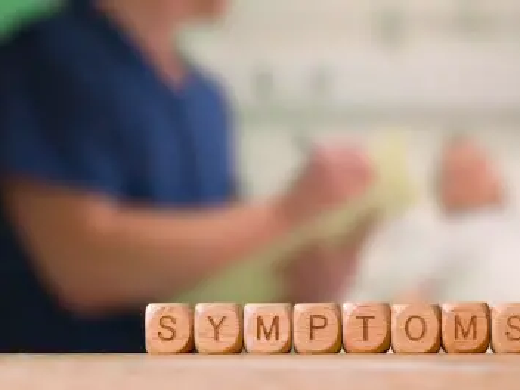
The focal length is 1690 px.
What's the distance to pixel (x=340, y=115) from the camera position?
It's about 5.9 feet away.
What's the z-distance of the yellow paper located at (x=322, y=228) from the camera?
About 5.9 feet from the camera.
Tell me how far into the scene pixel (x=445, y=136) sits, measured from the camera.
Roughly 5.9 feet from the viewpoint.
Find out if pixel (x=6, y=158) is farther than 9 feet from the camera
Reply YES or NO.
NO
